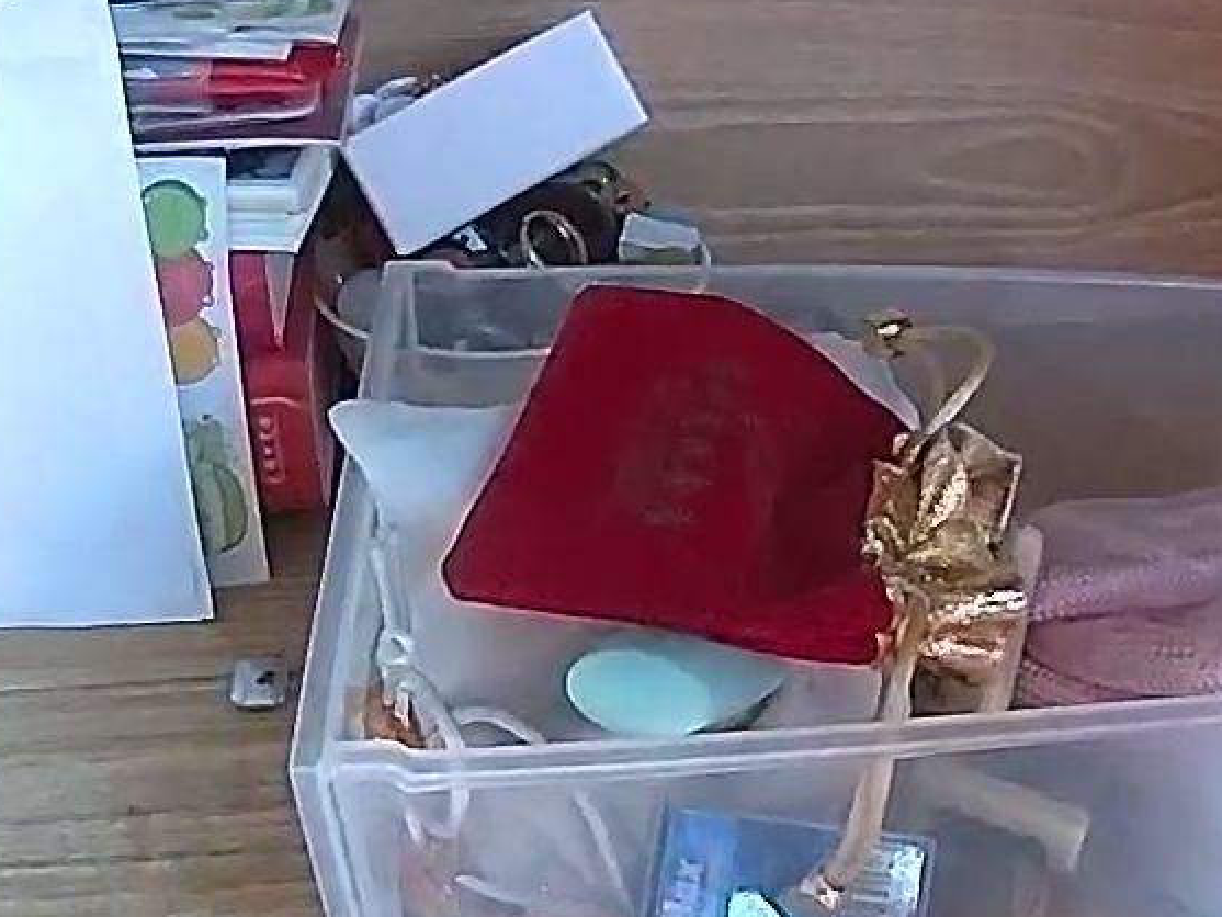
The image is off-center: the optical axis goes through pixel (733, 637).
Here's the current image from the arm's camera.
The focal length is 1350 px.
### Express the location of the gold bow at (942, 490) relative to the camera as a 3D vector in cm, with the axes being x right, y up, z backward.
(3.2, 1.6, -21.8)

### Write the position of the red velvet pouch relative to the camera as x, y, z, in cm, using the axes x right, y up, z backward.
(-0.9, 1.8, -20.4)

